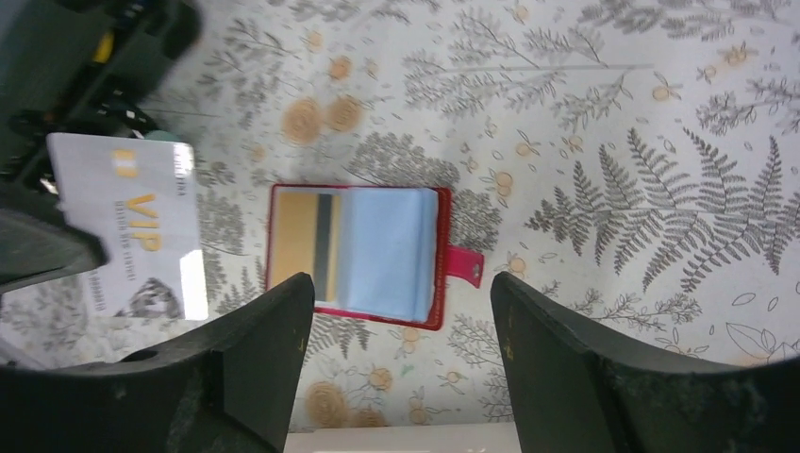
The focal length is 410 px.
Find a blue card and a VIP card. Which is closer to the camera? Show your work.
Blue card: at (388, 250), depth ≈ 30.6 cm
VIP card: at (123, 226), depth ≈ 17.4 cm
Comparison: 17.4 < 30.6
Answer: VIP card
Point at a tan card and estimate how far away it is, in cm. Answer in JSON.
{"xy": [297, 241], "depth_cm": 33.2}
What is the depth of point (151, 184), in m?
0.17
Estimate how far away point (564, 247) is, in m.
0.27
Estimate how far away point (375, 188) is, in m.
0.31
